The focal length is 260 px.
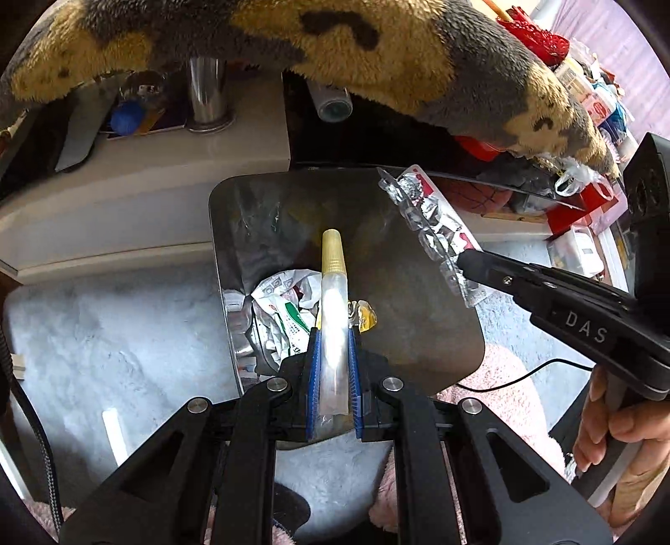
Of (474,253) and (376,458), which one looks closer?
(474,253)

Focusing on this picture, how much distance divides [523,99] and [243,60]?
19.1cm

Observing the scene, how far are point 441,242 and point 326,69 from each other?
0.124m

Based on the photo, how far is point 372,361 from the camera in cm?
9.0

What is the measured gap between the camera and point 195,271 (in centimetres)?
36.1

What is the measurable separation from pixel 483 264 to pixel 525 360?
1.932ft

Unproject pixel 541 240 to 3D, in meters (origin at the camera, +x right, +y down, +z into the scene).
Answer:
(0.713, -0.100, 0.678)

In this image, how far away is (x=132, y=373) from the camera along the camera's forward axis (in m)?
0.279

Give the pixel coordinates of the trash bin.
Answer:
(439, 348)

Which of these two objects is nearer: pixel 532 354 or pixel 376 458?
pixel 376 458

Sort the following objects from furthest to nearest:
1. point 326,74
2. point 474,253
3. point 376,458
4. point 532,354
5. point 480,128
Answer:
1. point 532,354
2. point 376,458
3. point 480,128
4. point 474,253
5. point 326,74

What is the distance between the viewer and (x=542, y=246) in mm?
672

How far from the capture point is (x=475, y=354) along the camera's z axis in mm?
185

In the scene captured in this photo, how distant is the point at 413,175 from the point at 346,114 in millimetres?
132

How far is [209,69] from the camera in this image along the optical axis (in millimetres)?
135

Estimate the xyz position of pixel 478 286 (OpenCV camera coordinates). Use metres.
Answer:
(0.088, 0.011, 0.142)

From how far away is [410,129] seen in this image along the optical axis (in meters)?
0.277

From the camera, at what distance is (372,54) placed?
9.8 cm
